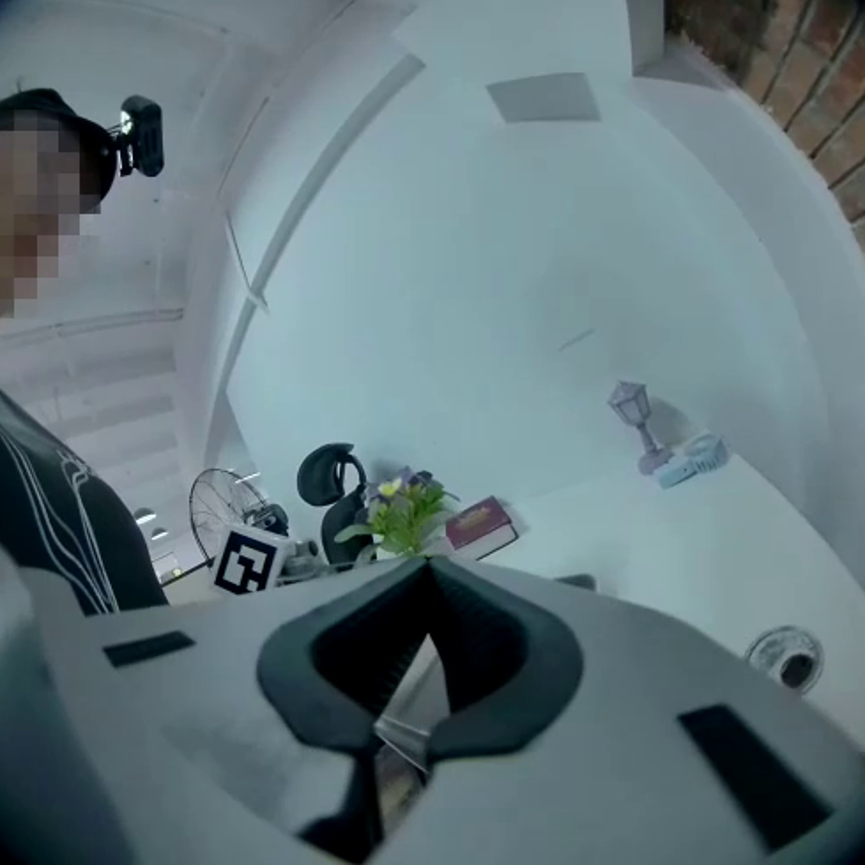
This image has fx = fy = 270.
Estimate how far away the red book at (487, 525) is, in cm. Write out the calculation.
Real span ~ 13.4 cm
Opposite edges: (453, 544), (508, 515)
Span in pixels = sqrt((508 - 453)**2 + (544 - 515)**2) = 62 px
Depth = focal length * real span / span in pixels = 270 * 13.4 / 62 = 58.4 cm
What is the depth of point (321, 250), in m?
0.870
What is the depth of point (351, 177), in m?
0.728
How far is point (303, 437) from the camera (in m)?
1.188
